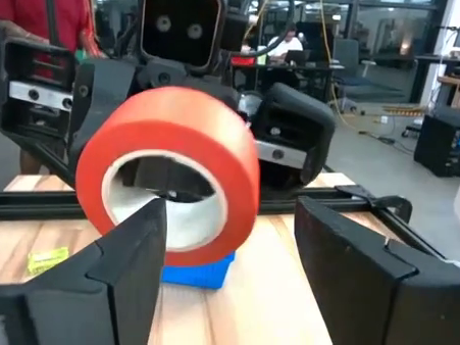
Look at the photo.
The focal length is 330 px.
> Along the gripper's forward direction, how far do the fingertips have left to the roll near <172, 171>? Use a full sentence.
Along the tool axis, the roll near <172, 171> sits beyond the tool tip by 12 mm.
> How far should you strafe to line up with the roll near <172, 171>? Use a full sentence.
The side offset from the fingertips to the roll near <172, 171> works out to 22 mm left.
